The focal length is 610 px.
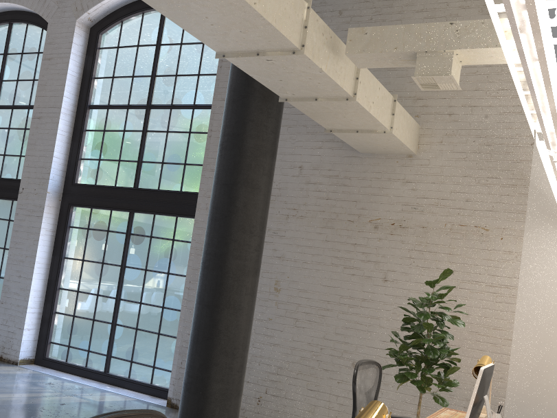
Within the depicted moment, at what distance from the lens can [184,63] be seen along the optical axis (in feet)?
26.2

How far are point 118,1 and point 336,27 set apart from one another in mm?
3426

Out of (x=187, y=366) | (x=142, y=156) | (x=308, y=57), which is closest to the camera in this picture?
(x=308, y=57)

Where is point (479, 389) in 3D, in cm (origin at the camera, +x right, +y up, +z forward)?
(132, -118, 391)

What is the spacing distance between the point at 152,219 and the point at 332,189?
264cm

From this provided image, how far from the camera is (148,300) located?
766 cm

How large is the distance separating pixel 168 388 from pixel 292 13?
5147mm

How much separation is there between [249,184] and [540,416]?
320 cm

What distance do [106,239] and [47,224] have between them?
920 mm

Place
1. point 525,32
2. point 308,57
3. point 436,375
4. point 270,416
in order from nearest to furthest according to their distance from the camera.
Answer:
point 525,32 → point 436,375 → point 308,57 → point 270,416

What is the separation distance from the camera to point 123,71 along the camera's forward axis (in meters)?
8.47

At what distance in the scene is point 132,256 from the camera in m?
7.89

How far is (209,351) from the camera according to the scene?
5088mm

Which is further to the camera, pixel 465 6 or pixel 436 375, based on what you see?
pixel 465 6

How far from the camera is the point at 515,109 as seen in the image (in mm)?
5612

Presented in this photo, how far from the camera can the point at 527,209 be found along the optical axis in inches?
213

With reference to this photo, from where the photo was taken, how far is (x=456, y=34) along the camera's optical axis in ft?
11.8

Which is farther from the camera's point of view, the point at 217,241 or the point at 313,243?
the point at 313,243

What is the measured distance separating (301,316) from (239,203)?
168 centimetres

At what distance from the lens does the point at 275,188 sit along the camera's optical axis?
6.68m

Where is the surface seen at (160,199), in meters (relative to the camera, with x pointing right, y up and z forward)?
(-1.48, 0.12, 7.74)

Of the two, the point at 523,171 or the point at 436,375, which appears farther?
the point at 523,171

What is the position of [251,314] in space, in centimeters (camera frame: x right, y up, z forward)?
(-24, -92, 527)
